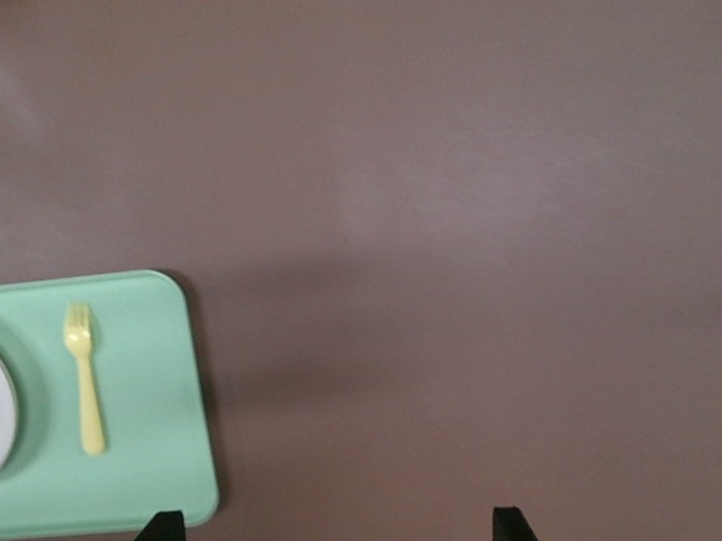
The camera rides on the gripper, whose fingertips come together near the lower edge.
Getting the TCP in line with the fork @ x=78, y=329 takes 28 centimeters left and 2 centimeters up.
